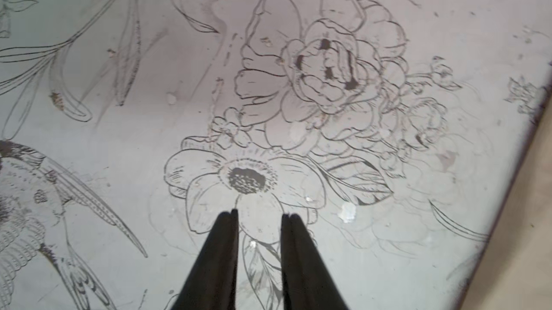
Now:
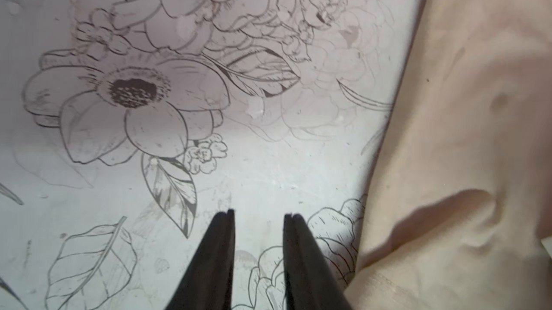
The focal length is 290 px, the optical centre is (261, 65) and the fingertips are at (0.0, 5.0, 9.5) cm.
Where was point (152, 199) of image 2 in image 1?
[246, 278]
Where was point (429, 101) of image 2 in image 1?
[532, 246]
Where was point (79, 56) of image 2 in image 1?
[211, 143]
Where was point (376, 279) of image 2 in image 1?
out of view
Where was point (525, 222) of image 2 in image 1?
out of view
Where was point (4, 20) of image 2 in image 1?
[163, 107]
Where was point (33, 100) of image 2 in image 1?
[171, 173]
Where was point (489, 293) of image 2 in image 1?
out of view
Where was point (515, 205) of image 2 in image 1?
out of view
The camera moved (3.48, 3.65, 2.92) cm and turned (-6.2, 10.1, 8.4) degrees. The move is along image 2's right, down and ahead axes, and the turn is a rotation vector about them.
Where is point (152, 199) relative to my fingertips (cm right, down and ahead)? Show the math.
Same point in image 1: (246, 278)
Lens distortion: small
Without the rotation = (246, 278) rotated by (6.2, -10.1, -8.4) degrees = (225, 239)
Disparity in x = 225 - 152 = 73 px
Pixels from centre = 225 - 261 = -36 px
Depth = (focal length × move right - pixels from centre × move ahead) / disparity = (290 × 3.48 - (-36) × 2.92) / 73 = (1009.2 - (-105.12)) / 73 = 1114.32 / 73 = 15.3 cm
Right of the camera ≈ -5.7 cm
Down from the camera ≈ 6.6 cm
Offset = (right, down, depth) - fingertips = (-5.7, 6.6, 15.3) - (0.0, 5.0, 9.5) = (-5.7, 1.6, 5.8) cm
Between the fingers? no
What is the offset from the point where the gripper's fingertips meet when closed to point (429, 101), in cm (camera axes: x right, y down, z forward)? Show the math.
Same point in image 1: (532, 246)
Lens distortion: small, but non-square pixels can throw off triangulation
Depth ≈ 19.1 cm
Right of the camera ≈ 11.1 cm
Down from the camera ≈ 2.2 cm
Offset = (right, down, depth) - fingertips = (11.1, 2.2, 19.1) - (0.0, 5.0, 9.5) = (11.1, -2.8, 9.6) cm
Between the fingers? no
